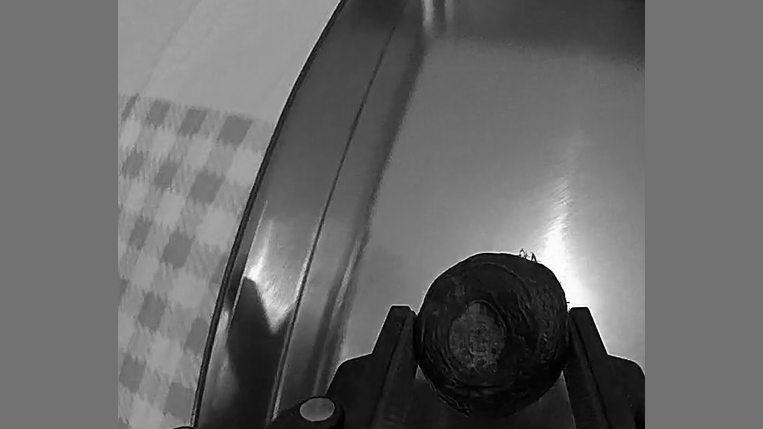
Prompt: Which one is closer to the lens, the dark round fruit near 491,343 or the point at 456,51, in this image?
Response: dark round fruit near 491,343

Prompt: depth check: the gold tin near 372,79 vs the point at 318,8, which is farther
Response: point at 318,8

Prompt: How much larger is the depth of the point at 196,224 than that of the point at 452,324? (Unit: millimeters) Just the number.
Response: 70

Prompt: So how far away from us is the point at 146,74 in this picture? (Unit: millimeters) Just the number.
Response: 216

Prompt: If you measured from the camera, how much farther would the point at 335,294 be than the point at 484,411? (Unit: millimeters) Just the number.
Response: 47

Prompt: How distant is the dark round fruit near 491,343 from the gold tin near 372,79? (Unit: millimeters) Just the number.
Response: 99

